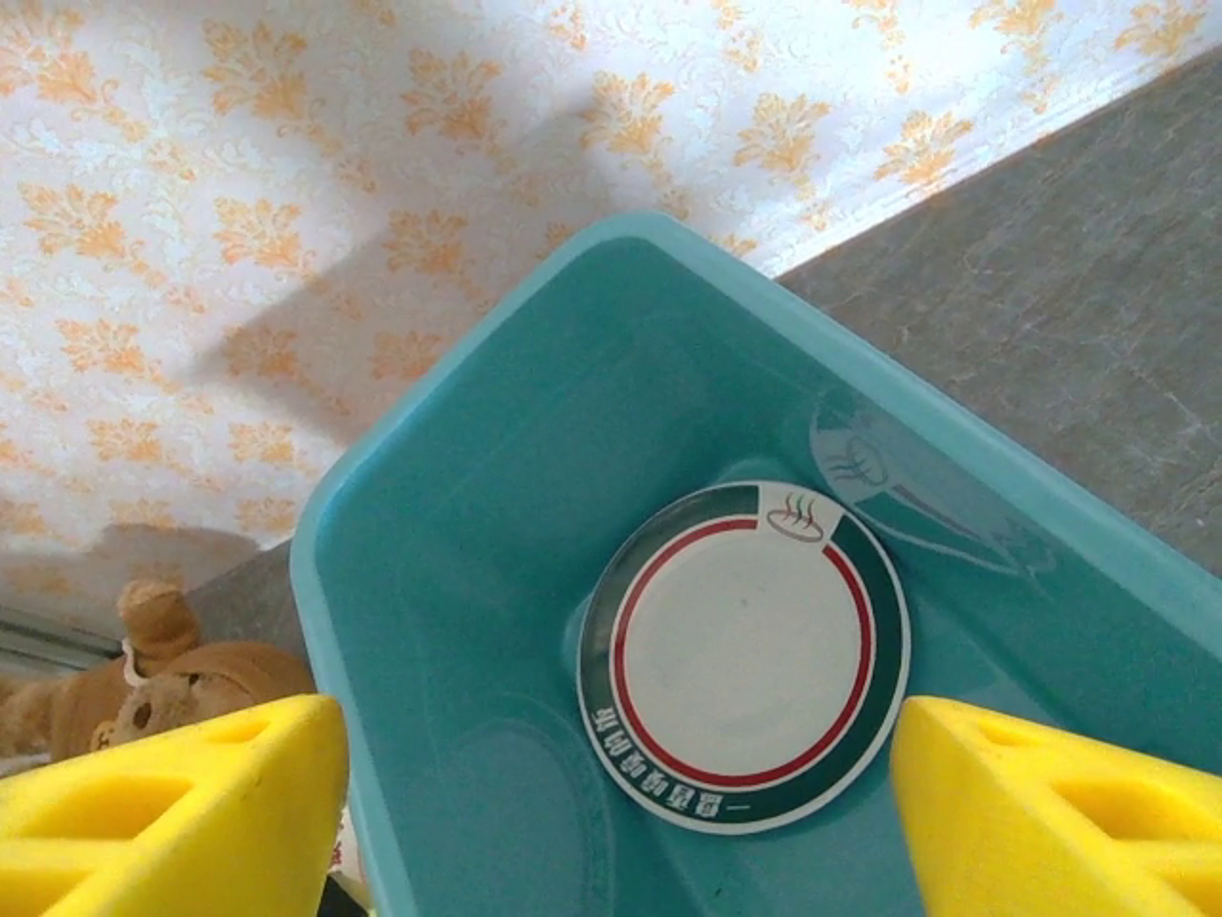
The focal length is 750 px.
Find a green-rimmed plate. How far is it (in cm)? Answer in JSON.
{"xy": [745, 654], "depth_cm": 37.8}
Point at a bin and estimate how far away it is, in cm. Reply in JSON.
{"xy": [478, 631], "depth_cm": 39.4}
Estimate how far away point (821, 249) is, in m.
0.506
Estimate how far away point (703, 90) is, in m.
0.412
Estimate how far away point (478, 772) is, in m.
0.306
